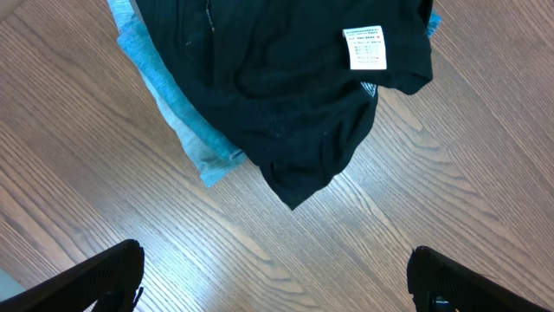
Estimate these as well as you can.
Input: Any white tag in view? True or false?
Output: True.
Input: Which is closer: the spot at pixel (64, 196), the spot at pixel (289, 70)?
Output: The nearer one is the spot at pixel (289, 70).
